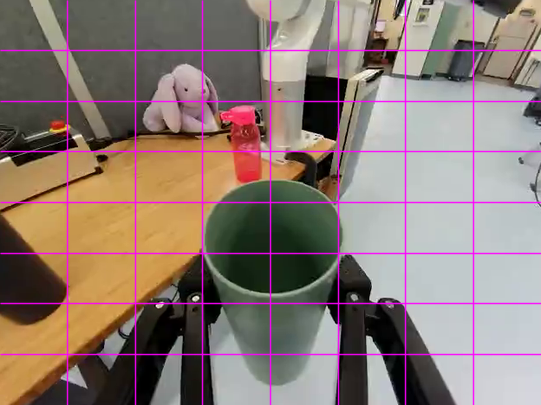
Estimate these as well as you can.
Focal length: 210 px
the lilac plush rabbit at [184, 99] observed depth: 65.1 centimetres
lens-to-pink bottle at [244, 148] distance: 46.9 centimetres
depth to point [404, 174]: 179.9 centimetres
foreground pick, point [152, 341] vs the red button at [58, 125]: point [152, 341]
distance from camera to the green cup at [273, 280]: 19.1 centimetres
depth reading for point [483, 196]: 156.1 centimetres
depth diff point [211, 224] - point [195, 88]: -53.0 centimetres
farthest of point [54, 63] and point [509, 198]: point [509, 198]
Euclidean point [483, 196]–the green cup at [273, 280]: 216.1 centimetres
